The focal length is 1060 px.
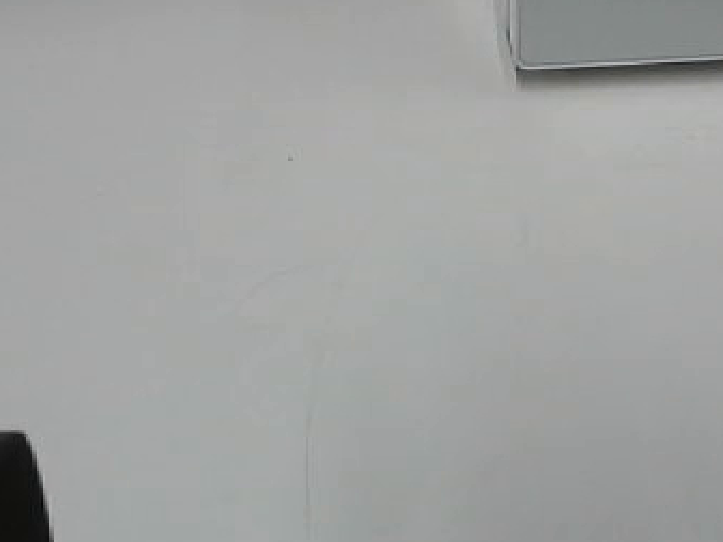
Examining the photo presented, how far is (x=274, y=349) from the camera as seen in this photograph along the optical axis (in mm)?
452

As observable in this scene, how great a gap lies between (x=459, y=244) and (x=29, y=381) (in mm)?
190

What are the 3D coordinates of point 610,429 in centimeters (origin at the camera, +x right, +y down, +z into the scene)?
(9.7, 6.2, 40.8)

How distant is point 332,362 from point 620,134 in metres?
0.19

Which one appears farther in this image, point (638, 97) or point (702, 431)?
point (638, 97)

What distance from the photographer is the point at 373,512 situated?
398 millimetres

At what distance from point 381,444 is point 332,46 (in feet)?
0.83

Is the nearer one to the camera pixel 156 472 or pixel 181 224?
pixel 156 472

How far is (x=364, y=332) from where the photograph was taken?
453mm

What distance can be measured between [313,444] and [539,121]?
8.15 inches

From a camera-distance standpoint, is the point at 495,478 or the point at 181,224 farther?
the point at 181,224

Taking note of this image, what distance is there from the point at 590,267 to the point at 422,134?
11.8 cm

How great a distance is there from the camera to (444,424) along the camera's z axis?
41.9 cm

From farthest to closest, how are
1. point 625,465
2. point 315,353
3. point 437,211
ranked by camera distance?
point 437,211
point 315,353
point 625,465

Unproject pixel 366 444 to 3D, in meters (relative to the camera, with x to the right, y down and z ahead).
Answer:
(0.002, 0.068, 0.417)

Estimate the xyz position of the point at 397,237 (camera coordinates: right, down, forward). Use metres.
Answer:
(0.016, -0.015, 0.485)

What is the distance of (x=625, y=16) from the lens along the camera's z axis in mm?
503

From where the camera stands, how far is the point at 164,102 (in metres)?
0.56

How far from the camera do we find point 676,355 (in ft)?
1.40

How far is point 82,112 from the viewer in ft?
1.85

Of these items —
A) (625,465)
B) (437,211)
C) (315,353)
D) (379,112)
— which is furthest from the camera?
(379,112)

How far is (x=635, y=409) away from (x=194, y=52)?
0.32 m

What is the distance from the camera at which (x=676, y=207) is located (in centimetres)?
47.8
